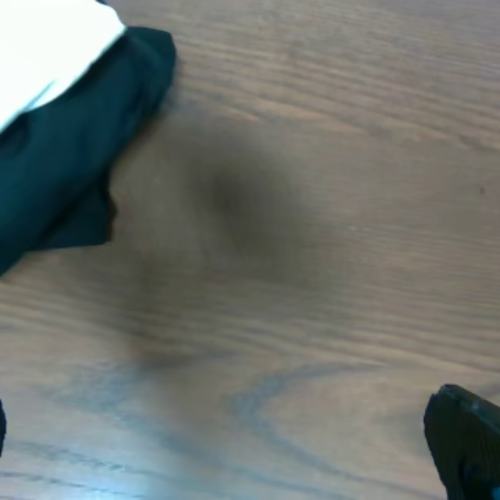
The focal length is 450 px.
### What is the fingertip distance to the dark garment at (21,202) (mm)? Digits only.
189

